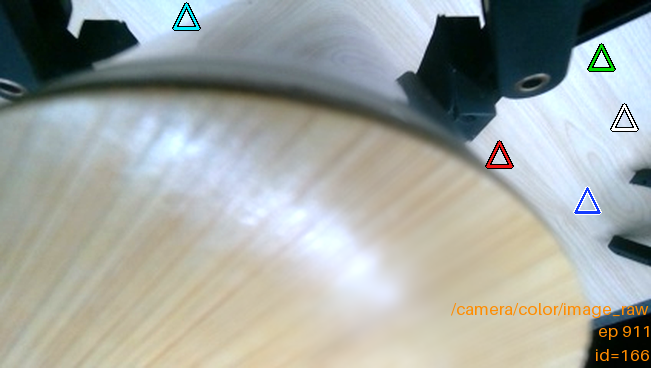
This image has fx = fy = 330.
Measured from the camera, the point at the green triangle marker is 28.7 cm away.
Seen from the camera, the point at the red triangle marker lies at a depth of 34.8 cm.
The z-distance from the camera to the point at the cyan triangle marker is 29.9 cm.
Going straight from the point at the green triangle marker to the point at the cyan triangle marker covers 36.7 cm.
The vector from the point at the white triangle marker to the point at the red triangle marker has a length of 11.1 cm.
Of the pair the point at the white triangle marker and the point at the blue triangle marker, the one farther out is the point at the blue triangle marker.
